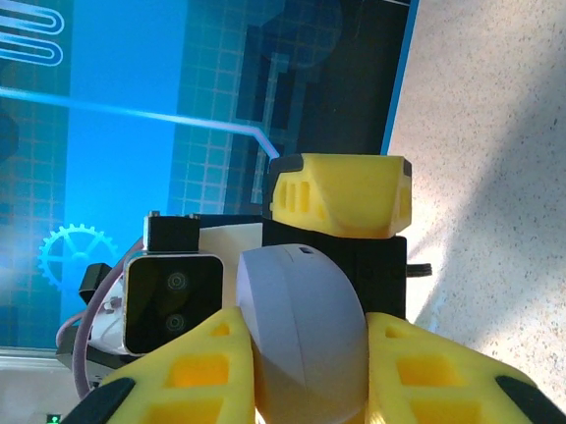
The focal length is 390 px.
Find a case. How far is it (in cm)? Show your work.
Pixel: (302, 336)
Edge pixels: (252, 344), (365, 323)
Size in pixels = √((365 - 252)² + (344 - 323)²) = 115 px
Real size ≈ 2.4 cm
Distance = focal length · real size / size in pixels = 390 · 2.4 / 115 = 8.1 cm
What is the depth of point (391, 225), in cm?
11.7
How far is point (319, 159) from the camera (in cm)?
12.7
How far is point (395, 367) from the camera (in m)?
0.07
